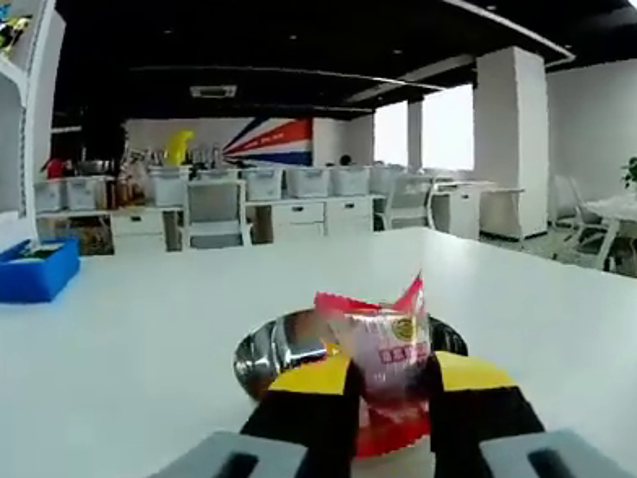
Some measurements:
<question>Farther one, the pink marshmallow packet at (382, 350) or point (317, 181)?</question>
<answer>Point (317, 181).</answer>
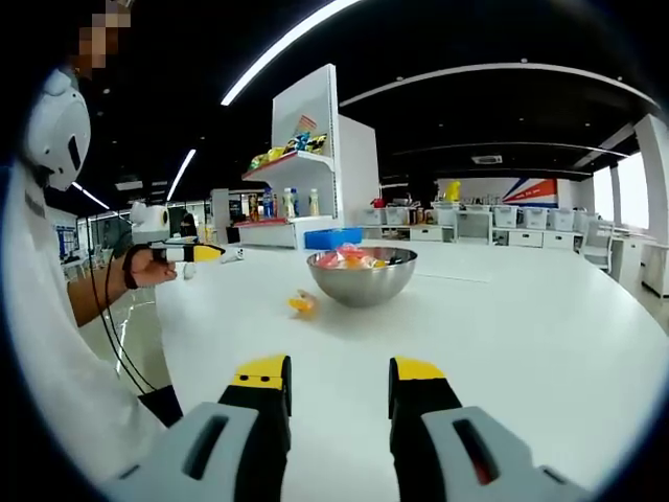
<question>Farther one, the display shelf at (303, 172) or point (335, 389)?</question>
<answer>The display shelf at (303, 172).</answer>
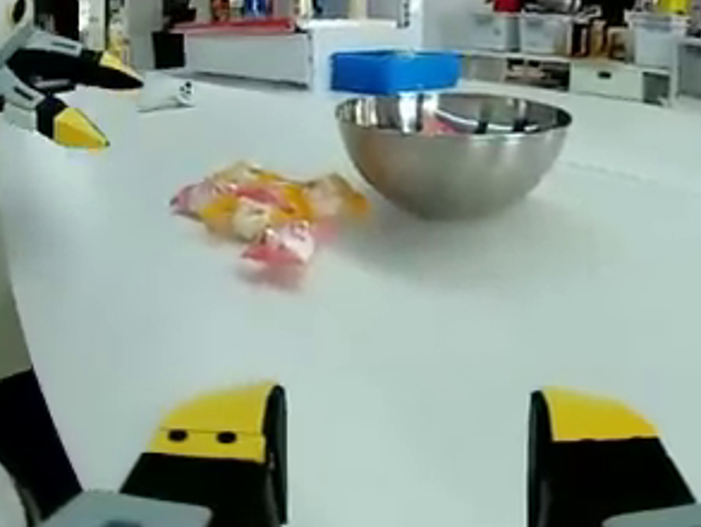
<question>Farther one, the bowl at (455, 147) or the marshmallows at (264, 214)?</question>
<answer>The marshmallows.</answer>
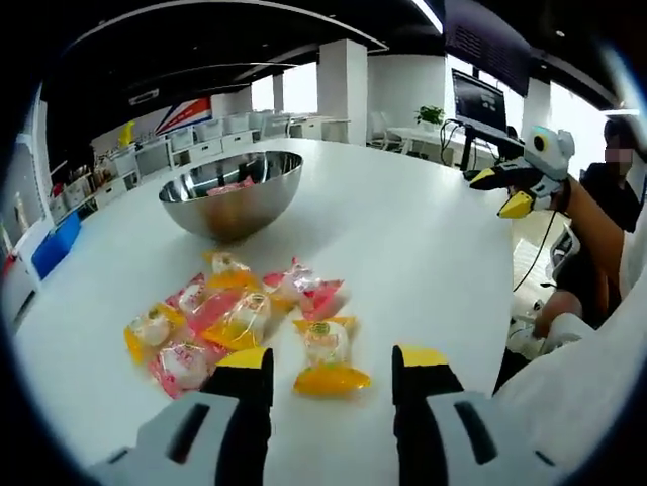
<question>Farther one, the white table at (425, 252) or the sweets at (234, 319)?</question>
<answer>The white table.</answer>
